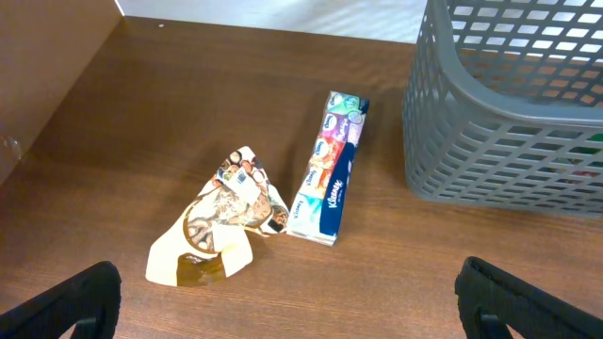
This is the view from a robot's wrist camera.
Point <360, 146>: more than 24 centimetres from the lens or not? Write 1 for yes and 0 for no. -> 1
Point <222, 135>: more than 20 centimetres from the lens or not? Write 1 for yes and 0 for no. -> 1
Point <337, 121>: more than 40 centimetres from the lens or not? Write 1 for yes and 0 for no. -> 1
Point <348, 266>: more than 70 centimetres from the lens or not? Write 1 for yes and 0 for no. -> 0
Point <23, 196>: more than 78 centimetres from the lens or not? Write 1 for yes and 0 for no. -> 0
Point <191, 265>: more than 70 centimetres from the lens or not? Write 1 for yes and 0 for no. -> 0
